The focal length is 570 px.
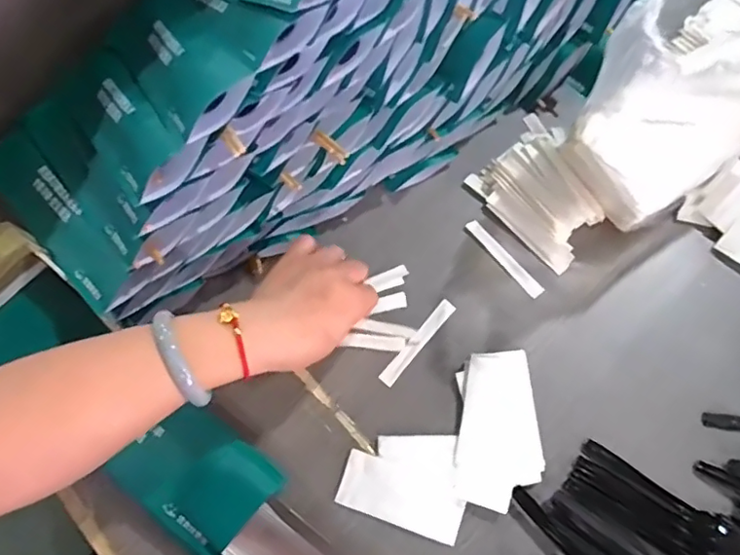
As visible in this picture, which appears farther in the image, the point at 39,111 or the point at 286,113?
the point at 39,111

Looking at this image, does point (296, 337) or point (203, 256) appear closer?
point (296, 337)

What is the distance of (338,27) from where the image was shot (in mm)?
423

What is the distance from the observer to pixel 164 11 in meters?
0.530

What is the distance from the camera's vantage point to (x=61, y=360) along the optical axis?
340mm

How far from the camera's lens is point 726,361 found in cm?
49.7

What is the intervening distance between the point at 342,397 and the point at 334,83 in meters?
0.252

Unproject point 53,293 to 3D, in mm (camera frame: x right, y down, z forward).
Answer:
(-265, 15, 477)

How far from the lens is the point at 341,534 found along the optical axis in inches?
17.27

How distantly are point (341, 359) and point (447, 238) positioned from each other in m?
0.152

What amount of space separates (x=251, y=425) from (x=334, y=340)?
0.113m

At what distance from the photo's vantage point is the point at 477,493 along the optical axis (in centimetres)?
44.6

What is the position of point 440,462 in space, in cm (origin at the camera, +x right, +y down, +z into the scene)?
(5.6, 15.0, 45.5)

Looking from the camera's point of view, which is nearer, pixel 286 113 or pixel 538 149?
pixel 286 113

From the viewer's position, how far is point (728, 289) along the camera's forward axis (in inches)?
20.61

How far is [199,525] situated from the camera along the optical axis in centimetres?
41.9

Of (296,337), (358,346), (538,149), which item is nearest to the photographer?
(296,337)

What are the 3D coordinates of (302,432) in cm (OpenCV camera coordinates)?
(-5.6, 12.9, 46.8)

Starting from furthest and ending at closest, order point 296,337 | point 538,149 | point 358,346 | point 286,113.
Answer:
point 538,149 → point 358,346 → point 286,113 → point 296,337

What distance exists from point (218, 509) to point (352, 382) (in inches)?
5.70

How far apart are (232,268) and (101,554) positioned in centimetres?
25.1

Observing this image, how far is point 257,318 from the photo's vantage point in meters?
0.387

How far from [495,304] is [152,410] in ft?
0.982
